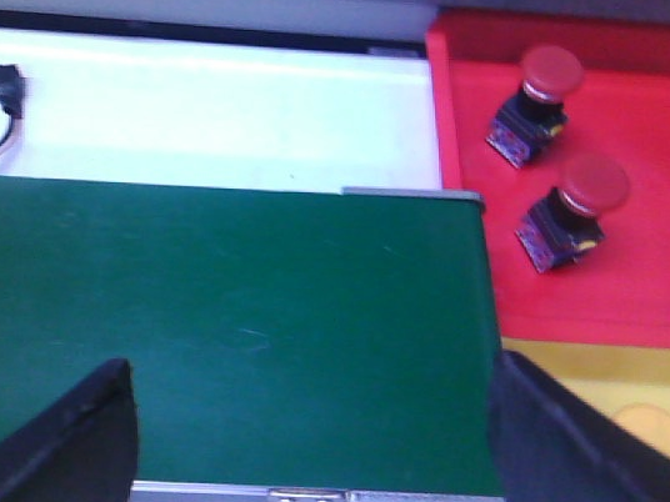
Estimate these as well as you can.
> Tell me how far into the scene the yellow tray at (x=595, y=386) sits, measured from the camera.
367 mm.
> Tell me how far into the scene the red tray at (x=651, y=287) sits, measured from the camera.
404 mm.
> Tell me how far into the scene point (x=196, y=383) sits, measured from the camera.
277 mm.
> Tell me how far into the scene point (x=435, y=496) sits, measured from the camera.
267 mm.
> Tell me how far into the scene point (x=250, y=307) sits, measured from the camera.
297 mm.
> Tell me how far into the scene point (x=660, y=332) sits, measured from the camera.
353 mm.
